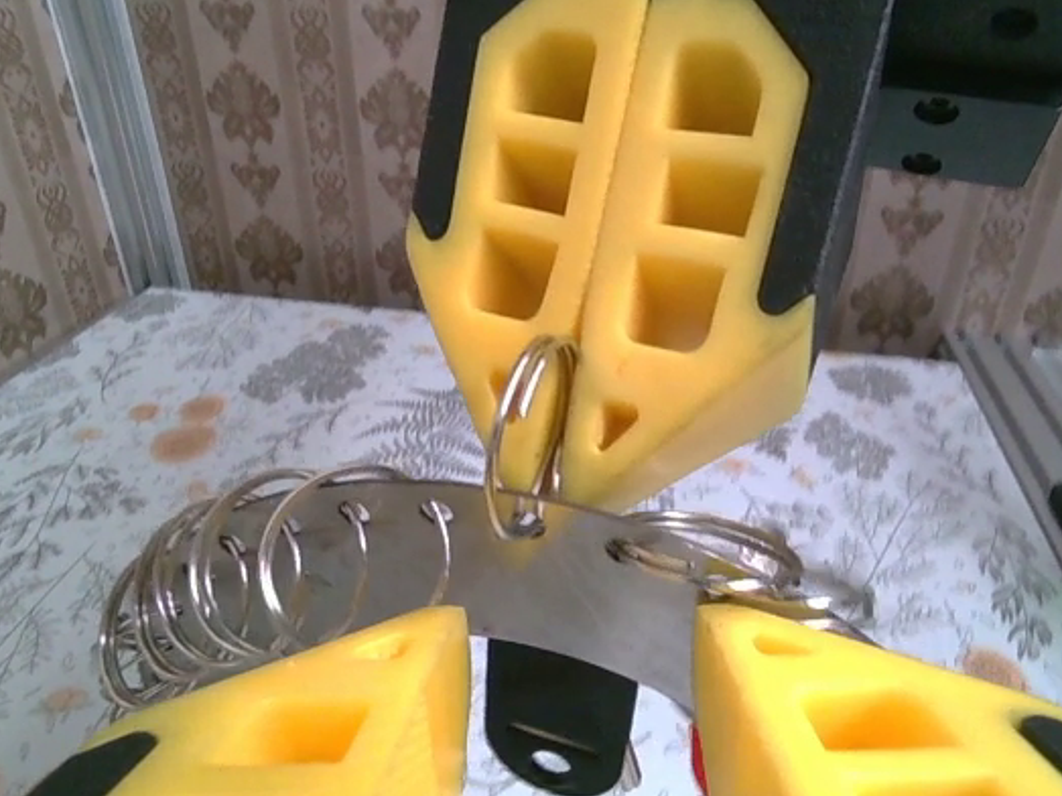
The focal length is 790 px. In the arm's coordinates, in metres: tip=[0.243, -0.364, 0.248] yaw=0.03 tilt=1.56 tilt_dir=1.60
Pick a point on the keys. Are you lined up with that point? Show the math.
Keys: at (555, 740)
Going straight down, the gripper lands at: (586, 639)
Offset right in the image ≈ -0.004 m
Offset up in the image ≈ 0.002 m
Image right, in the arm's axes = (cos(yaw), sin(yaw)) = (cos(0.03), sin(0.03)) = (1.000, 0.030)
Image up, in the arm's axes = (-sin(yaw), cos(yaw)) = (-0.030, 1.000)
Move = offset right × image right + offset up × image up = -0.004 × (1.000, 0.030) + 0.002 × (-0.030, 1.000) = (-0.004, 0.002) m
Target = tip + move = (0.243, -0.364) + (-0.004, 0.002) = (0.239, -0.362) m
Length of the move = √((-0.004)² + 0.002²) = 0.004 m
Lined up (within 0.02 m)? 0.004 < 0.02, so yes
